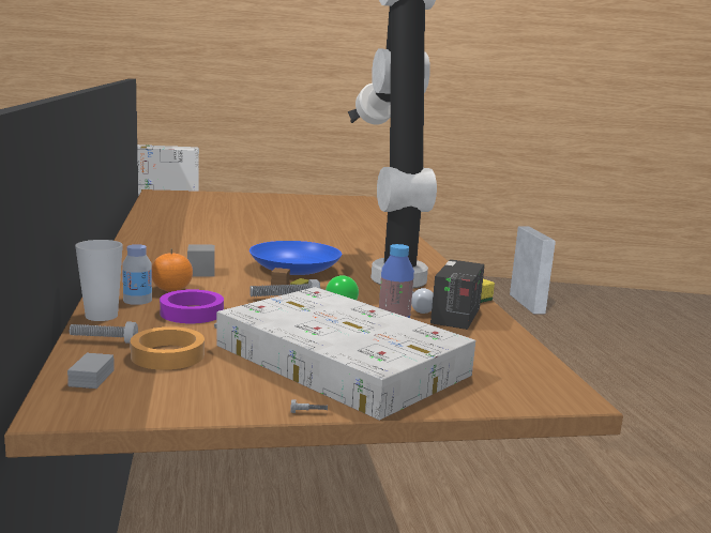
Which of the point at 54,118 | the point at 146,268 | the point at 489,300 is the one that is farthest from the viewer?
the point at 489,300

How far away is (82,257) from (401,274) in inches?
19.02

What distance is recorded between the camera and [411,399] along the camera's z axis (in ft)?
2.97

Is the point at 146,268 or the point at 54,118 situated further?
the point at 146,268

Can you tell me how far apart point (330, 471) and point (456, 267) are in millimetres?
1109

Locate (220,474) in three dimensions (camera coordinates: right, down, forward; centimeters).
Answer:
(-38.8, 59.7, 209.2)

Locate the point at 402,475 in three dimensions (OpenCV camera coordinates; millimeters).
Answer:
(137, 615, 2144)

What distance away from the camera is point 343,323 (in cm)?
102.3

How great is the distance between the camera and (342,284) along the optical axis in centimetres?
122.3

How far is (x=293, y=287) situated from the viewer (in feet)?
4.20

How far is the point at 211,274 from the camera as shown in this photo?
54.64 inches

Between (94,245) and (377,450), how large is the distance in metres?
1.37

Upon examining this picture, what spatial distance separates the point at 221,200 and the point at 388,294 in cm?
108.6

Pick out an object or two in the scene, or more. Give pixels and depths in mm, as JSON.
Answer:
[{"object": "bowl", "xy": [296, 255], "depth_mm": 1533}, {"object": "cube", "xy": [201, 259], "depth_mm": 1377}, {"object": "cup", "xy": [100, 277], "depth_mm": 1100}]

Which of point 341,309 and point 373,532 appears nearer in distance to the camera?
point 341,309

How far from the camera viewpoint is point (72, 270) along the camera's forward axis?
1.21 m

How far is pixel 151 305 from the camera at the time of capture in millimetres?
1208

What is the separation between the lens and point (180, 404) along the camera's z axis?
87.2 centimetres
